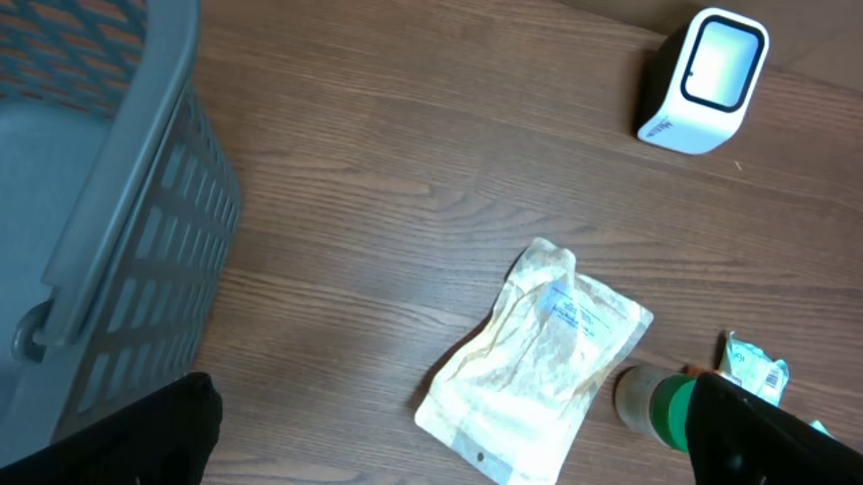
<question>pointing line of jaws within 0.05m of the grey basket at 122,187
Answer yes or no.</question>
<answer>no</answer>
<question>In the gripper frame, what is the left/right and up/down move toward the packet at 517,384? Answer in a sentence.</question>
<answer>To line the gripper up with the packet at 517,384 in its own frame, it should move 3in right and 9in down.</answer>
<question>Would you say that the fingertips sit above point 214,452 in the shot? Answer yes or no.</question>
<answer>Yes.</answer>
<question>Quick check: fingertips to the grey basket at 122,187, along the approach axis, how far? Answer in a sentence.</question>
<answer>To be level with the grey basket at 122,187, the gripper must still advance 3in.</answer>
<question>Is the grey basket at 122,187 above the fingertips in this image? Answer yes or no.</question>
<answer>Yes.</answer>
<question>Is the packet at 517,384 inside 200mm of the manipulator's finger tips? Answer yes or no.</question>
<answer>no</answer>
